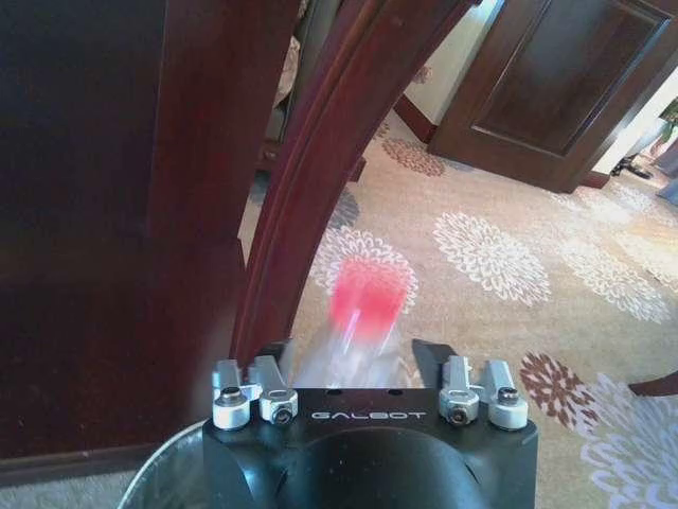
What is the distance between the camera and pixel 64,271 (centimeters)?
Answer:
roughly 68.5 cm
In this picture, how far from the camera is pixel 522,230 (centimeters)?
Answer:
roughly 163.1 cm
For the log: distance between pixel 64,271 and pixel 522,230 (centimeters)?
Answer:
roughly 152.7 cm
